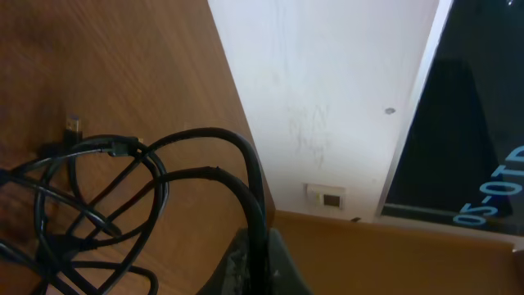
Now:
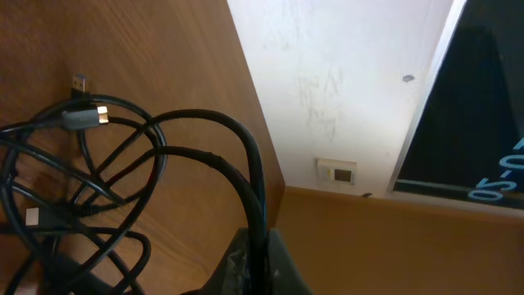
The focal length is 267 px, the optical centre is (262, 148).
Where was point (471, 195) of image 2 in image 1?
[456, 220]
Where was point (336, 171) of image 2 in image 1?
[325, 196]
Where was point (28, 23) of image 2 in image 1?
[33, 71]
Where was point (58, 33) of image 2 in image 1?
[60, 78]
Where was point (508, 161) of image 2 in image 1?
[487, 188]
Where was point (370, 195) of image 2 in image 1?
[359, 219]
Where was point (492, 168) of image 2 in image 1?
[473, 193]
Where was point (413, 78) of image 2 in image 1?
[395, 110]
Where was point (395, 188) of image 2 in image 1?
[382, 213]
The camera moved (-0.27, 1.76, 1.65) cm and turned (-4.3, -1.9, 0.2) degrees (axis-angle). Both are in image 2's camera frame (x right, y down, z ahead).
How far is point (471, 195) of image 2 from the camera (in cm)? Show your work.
Match in image 1: (456, 220)
Lens distortion: small
With the camera's turn undone = (456, 220) rotated by (4.3, 1.9, -0.2) degrees = (467, 200)
Parallax in y = 200 - 195 = 5 px, too small to triangulate
Estimated depth: about 84.4 cm
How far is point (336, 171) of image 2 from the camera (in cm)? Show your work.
Match in image 1: (325, 196)
Lens distortion: small
With the camera's turn undone = (325, 196) rotated by (4.3, 1.9, -0.2) degrees = (334, 176)
Parallax in y = 176 - 171 = 5 px, too small to triangulate
Estimated depth: about 86.8 cm
